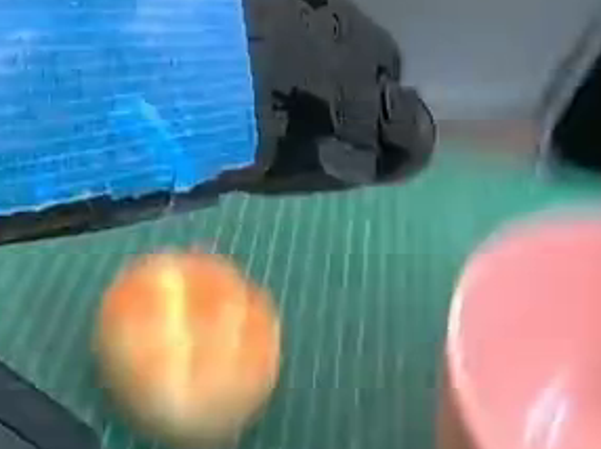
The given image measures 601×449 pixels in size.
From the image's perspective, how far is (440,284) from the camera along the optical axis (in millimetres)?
430

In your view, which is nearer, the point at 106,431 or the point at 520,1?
the point at 106,431

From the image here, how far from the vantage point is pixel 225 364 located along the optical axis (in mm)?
300

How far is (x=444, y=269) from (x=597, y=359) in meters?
0.113

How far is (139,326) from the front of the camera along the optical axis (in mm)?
302

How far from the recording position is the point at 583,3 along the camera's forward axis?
928 mm

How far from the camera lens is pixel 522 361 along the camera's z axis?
32.3 cm

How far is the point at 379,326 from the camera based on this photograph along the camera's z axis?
39.3 cm

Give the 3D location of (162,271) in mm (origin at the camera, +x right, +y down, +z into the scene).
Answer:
(-54, 19, 325)

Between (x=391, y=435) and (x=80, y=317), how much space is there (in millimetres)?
143

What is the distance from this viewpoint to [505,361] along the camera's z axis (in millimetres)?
314

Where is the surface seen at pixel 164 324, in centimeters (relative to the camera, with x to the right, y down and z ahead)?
(-5.0, 3.7, 30.3)

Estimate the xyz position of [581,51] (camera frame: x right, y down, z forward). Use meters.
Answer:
(0.314, -0.192, 0.966)

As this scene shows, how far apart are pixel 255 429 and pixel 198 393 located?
0.045 meters

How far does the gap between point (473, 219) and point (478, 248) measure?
29 mm

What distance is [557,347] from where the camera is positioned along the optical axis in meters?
0.335

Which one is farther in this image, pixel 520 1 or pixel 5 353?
pixel 520 1

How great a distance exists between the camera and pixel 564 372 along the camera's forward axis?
341mm

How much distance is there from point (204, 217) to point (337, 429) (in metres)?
0.145

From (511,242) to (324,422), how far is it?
0.354 ft
